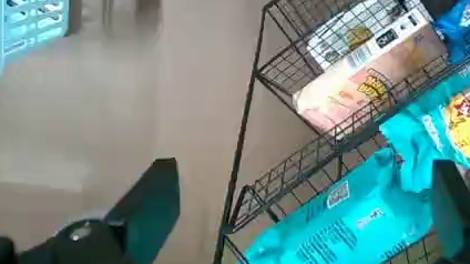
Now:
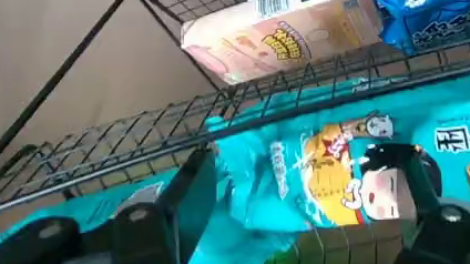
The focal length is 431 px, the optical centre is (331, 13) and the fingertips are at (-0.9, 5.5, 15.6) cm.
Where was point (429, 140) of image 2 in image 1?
out of view
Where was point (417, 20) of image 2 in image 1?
out of view
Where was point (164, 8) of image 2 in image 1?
[277, 86]
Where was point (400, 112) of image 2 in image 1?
out of view
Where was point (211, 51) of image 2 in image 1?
[320, 110]
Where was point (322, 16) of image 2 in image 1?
[399, 55]
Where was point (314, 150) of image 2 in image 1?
[450, 115]
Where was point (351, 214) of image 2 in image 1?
out of view
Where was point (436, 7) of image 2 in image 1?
out of view
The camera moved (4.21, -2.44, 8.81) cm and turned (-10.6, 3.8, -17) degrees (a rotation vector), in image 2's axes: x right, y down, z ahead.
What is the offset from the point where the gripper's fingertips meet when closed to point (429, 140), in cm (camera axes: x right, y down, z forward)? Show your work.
Match in image 1: out of view, so can't triangulate
Depth by eye ≈ 15.0 cm
Right of the camera = (x − centre x) × depth ÷ focal length = (429 − 331) × 15.0 ÷ 431 = 3.4 cm
Down from the camera = (y − centre y) × depth ÷ focal length = (140 − 13) × 15.0 ÷ 431 = 4.4 cm
From the fingertips = (right, down, depth) − fingertips = (3.4, 4.4, 15.0) − (-0.9, 5.5, 15.6) = (4.3, -1.1, -0.6) cm
If I closed now, would that point be between the fingertips? maybe
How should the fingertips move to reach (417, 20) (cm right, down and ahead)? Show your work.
Match in image 1: out of view, so can't triangulate
Depth by eye ≈ 31.8 cm
Right of the camera = (x − centre x) × depth ÷ focal length = (417 − 331) × 31.8 ÷ 431 = 6.3 cm
Down from the camera = (y − centre y) × depth ÷ focal length = (20 − 13) × 31.8 ÷ 431 = 0.5 cm
From the fingertips = (right, down, depth) − fingertips = (6.3, 0.5, 31.8) − (-0.9, 5.5, 15.6) = (7.2, -5.0, 16.2) cm
If I closed now, would that point be between the fingertips? no
